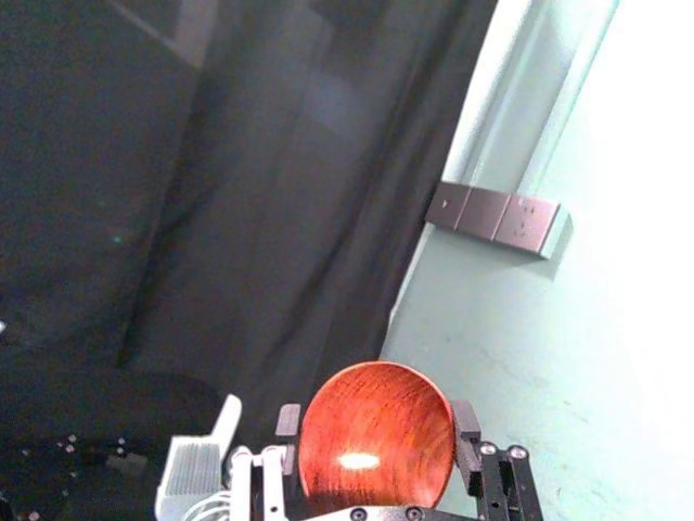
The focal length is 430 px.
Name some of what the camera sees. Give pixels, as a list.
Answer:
- bowl [376,440]

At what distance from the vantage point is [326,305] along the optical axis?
2.971 feet

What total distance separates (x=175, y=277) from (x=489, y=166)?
0.636m

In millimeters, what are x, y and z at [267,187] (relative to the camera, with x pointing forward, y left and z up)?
(802, 148, 139)

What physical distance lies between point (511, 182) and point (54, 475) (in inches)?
30.48

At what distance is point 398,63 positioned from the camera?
0.820 m

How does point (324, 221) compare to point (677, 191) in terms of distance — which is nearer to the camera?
point (677, 191)

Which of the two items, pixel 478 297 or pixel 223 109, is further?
pixel 478 297

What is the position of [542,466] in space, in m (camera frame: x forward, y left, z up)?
(0.630, -0.292, -0.304)

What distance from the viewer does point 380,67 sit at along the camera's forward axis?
81.3 cm

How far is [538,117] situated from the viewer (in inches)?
30.65

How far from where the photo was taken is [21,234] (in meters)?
0.653

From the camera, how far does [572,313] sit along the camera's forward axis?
651mm

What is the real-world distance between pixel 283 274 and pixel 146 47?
45.1 centimetres

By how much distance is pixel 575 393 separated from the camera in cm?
62.1

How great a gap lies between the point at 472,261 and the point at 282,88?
1.552 feet

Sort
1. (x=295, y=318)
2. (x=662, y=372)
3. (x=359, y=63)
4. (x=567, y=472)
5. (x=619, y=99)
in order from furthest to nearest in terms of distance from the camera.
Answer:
1. (x=295, y=318)
2. (x=359, y=63)
3. (x=619, y=99)
4. (x=567, y=472)
5. (x=662, y=372)

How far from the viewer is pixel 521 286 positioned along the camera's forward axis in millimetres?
726
